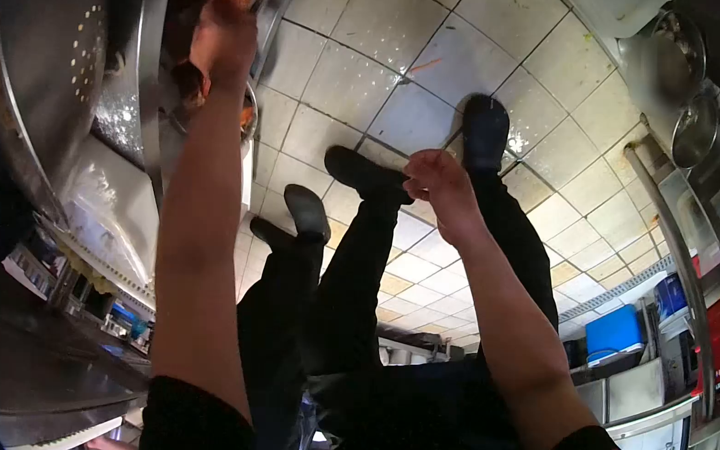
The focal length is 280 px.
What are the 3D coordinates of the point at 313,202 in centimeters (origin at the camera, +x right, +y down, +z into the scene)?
(-16.9, -8.2, 101.4)

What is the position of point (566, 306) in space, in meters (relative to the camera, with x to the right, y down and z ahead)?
(1.213, 0.498, 1.301)

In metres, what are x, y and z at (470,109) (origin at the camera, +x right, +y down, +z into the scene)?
(0.272, -0.285, 0.623)

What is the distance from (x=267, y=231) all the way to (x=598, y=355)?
7.221 feet

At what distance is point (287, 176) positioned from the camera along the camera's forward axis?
3.069 feet

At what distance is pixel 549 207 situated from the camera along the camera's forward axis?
0.816 m

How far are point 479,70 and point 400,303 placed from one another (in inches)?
51.15

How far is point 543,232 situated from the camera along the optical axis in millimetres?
916

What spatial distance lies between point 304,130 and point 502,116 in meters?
0.546

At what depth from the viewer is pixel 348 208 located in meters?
1.016

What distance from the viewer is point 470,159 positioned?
68.8 cm

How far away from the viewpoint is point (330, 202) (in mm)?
1008

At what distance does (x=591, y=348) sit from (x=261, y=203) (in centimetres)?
220.9

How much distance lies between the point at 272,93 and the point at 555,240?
3.696 feet

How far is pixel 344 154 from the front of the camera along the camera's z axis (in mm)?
815

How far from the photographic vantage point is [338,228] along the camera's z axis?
1.101 meters

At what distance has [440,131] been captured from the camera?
703mm

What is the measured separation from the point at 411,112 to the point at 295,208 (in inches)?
21.64
